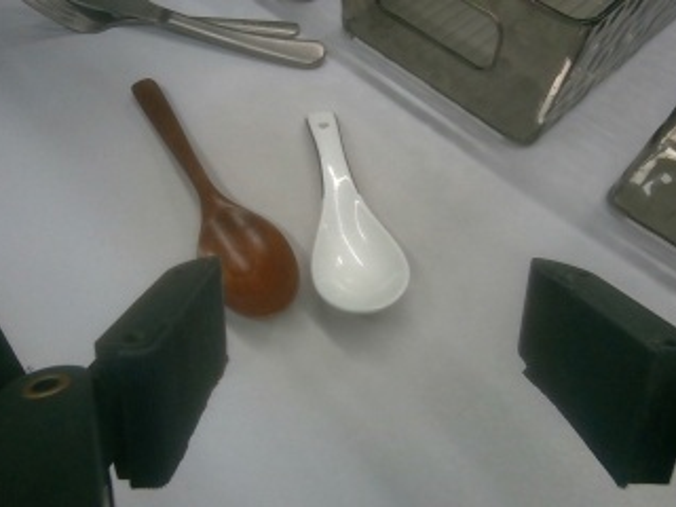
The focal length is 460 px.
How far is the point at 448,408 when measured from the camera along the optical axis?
0.19m

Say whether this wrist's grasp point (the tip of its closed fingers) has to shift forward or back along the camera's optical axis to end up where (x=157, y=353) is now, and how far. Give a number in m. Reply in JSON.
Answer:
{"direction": "back", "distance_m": 0.047}

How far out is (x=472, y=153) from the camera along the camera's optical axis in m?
0.25

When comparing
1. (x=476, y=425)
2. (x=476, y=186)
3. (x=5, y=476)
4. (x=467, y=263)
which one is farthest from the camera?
(x=476, y=186)

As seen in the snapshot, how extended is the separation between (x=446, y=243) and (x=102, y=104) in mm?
222

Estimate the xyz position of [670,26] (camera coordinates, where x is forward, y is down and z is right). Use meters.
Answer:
(0.300, -0.148, 0.217)

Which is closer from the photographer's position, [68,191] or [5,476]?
[5,476]

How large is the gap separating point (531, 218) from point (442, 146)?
0.06m

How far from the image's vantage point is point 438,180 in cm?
24.6

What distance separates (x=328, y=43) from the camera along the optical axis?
301 millimetres

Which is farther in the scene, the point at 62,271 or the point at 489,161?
the point at 489,161

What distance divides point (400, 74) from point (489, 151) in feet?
0.25

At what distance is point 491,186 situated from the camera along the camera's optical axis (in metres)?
0.24

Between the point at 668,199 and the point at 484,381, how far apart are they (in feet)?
0.39

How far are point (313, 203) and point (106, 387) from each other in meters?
0.18

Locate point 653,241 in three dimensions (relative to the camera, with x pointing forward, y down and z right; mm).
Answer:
(226, -6, 155)

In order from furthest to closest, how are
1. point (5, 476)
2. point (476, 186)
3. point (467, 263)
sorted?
point (476, 186) → point (467, 263) → point (5, 476)

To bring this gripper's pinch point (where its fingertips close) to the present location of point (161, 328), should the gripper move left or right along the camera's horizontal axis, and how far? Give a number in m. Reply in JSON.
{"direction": "left", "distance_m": 0.034}

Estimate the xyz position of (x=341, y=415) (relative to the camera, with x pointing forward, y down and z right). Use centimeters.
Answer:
(19.0, 6.7, 0.1)

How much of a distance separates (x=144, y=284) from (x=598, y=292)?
19.6 cm

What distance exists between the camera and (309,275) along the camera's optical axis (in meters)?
0.22

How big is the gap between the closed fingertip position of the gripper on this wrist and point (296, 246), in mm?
120

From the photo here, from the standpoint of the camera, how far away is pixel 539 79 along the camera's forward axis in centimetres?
21.7

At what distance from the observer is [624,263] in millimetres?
221

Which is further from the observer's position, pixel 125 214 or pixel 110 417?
pixel 125 214

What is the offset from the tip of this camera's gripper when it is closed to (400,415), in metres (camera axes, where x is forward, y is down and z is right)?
(0.077, 0.060, 0.019)

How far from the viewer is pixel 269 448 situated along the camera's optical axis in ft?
0.60
